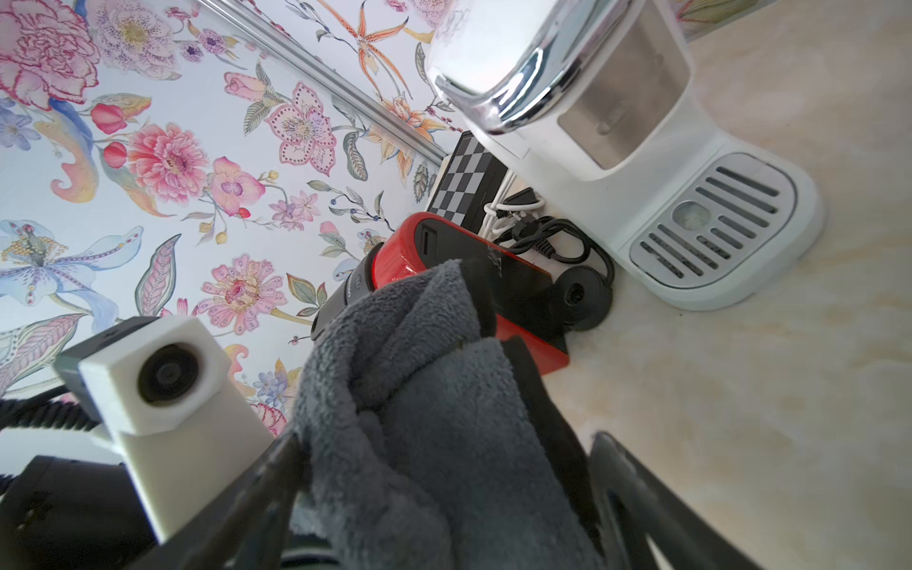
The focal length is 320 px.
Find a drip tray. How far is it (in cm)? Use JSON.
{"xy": [736, 206], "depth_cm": 23.2}
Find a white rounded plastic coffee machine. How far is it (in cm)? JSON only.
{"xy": [565, 78], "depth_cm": 11.8}
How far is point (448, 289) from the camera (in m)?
0.12
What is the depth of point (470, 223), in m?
0.53
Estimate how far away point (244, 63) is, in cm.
62.1
